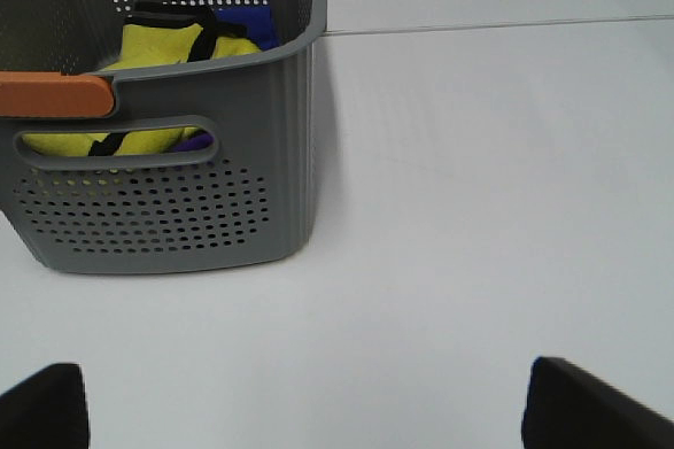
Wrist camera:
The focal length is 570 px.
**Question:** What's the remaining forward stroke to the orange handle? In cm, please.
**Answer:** around 18.7 cm

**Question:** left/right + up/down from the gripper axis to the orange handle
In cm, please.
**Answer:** left: 13.5 cm and up: 4.5 cm

